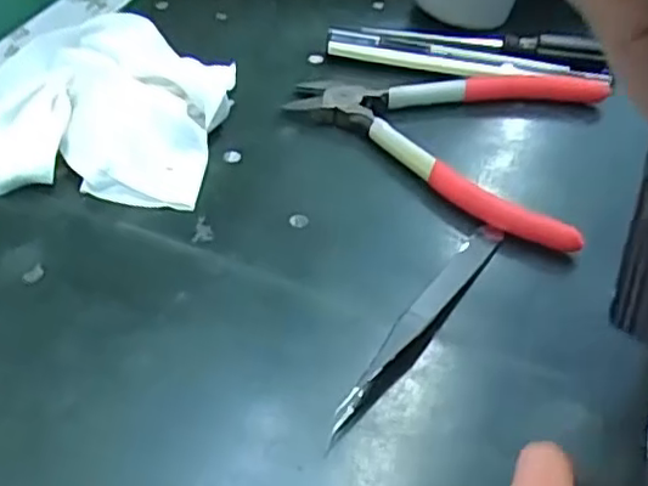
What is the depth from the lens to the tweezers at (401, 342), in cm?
25.2
